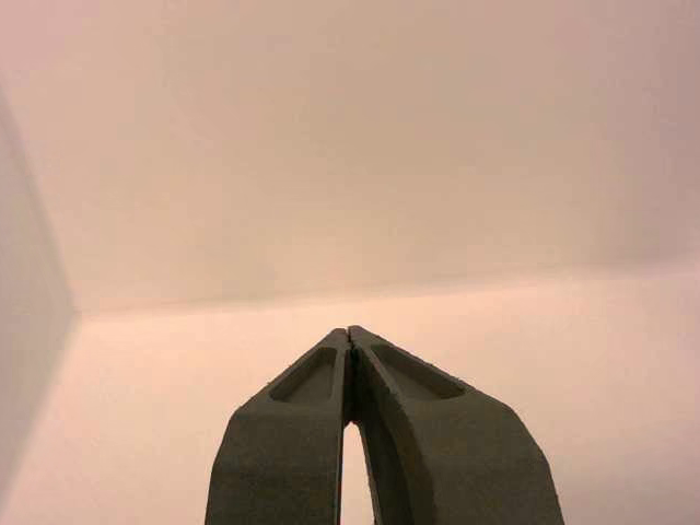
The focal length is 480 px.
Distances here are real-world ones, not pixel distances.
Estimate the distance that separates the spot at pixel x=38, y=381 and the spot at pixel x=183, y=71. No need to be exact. Somewhere around 34 cm.
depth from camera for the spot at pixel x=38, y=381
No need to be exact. 46 cm or so.
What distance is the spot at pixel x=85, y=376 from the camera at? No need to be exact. Depth: 47 cm.
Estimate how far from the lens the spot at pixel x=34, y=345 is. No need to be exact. The camera is 48 cm from the spot at pixel x=34, y=345.
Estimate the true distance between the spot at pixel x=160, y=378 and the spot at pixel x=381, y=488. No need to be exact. Roughly 42 cm in a straight line.
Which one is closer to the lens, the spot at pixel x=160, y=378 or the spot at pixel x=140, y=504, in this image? The spot at pixel x=140, y=504.
